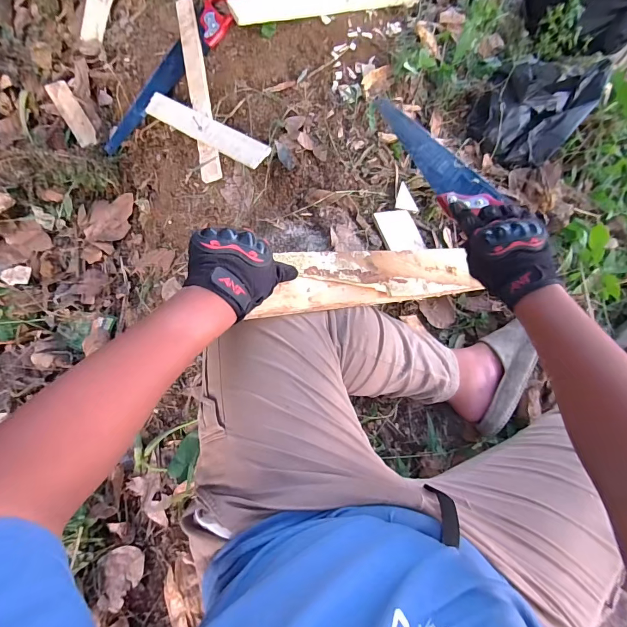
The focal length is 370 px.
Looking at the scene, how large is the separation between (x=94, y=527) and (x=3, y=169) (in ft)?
2.509

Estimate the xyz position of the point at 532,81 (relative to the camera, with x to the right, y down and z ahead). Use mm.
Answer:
(504, -534, 855)

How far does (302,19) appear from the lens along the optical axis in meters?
0.868

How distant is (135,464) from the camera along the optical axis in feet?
2.047

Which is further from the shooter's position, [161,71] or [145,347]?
[161,71]

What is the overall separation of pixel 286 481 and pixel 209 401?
0.143 meters

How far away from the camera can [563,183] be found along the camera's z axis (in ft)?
3.012

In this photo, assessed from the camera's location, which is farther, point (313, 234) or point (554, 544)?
point (313, 234)

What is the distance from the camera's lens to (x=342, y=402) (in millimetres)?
514

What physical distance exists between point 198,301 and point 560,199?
897 mm

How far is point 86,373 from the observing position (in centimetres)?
29.2

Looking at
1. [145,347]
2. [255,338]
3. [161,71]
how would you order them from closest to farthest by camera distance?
[145,347], [255,338], [161,71]

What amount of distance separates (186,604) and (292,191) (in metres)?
0.727

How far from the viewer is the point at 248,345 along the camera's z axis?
0.472m

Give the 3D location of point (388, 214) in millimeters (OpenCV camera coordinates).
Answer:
(164, -217, 810)

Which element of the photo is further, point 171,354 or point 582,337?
point 582,337

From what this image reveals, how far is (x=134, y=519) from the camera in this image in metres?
0.614

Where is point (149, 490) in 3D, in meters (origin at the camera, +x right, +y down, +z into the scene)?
(-0.277, 0.297, 0.612)

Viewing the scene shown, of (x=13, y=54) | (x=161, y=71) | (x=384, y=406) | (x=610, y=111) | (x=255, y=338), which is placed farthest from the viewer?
(x=610, y=111)

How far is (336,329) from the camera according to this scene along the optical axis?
538 mm

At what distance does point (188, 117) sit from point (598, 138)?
1064mm

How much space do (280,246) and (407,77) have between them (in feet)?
1.810

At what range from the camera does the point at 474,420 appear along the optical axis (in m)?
0.641
